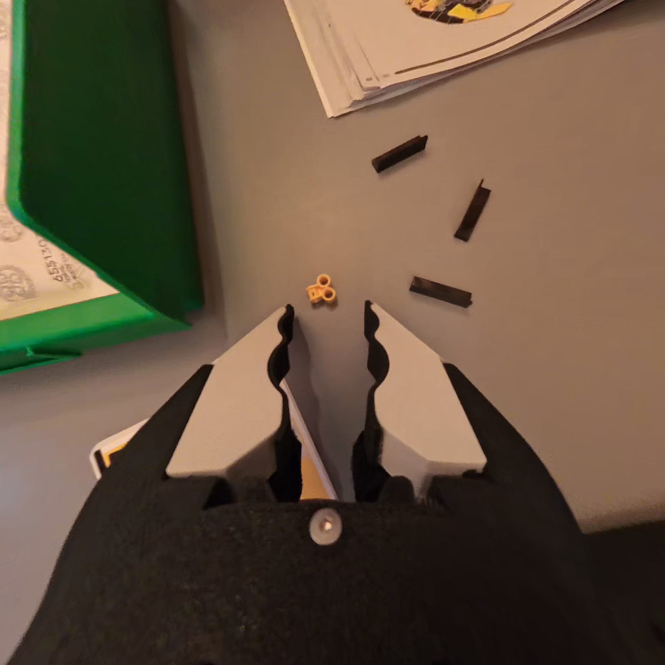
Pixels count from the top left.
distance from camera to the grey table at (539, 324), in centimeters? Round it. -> The camera is 15 cm from the grey table at (539, 324).
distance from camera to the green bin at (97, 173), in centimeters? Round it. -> The camera is 9 cm from the green bin at (97, 173).
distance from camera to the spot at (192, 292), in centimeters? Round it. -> The camera is 15 cm from the spot at (192, 292).
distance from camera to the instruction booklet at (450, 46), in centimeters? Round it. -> The camera is 17 cm from the instruction booklet at (450, 46).
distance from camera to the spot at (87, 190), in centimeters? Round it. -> The camera is 9 cm from the spot at (87, 190).
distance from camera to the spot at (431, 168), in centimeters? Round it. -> The camera is 17 cm from the spot at (431, 168).
